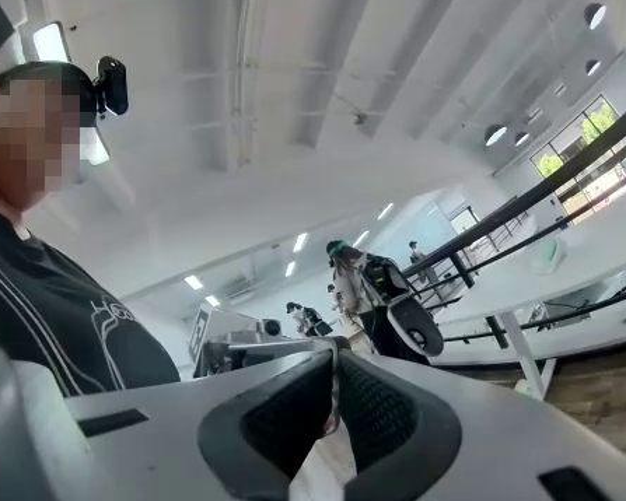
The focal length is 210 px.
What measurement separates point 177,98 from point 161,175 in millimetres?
1288

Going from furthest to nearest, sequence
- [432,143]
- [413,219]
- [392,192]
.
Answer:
[413,219]
[432,143]
[392,192]

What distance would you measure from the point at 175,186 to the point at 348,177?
330.0 centimetres

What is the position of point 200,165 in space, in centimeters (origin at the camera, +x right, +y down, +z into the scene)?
(-190.8, -141.4, 327.7)

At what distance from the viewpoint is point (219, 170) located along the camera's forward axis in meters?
3.505

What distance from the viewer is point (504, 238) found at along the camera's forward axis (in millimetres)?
5498

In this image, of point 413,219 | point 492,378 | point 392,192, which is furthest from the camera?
point 413,219

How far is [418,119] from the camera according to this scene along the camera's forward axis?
16.372ft

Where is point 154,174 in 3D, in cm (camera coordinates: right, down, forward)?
(-250.4, -118.2, 287.0)

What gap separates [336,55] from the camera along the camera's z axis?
254.1 cm

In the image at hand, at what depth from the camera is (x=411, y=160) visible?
204.09 inches

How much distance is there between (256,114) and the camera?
274.6 cm

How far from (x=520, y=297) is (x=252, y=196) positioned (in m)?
3.712

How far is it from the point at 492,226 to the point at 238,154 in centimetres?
355.1

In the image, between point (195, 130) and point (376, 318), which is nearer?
point (376, 318)

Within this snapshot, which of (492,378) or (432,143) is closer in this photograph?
(492,378)

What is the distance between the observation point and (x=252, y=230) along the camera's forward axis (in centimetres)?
347.0

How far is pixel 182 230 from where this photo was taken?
3.098 metres

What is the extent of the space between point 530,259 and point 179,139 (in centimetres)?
399.5

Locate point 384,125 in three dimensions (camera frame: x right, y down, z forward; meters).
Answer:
(1.733, -3.177, 4.668)

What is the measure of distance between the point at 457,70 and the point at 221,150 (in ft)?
18.459

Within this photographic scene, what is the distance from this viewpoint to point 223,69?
1977mm

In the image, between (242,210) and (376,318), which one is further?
(242,210)
